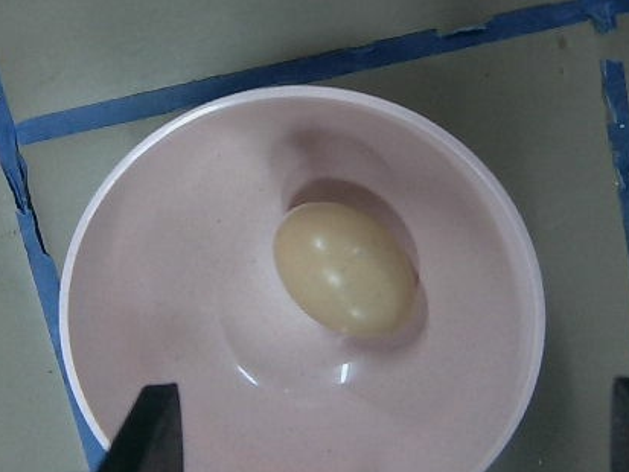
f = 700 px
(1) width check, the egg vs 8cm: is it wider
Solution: No.
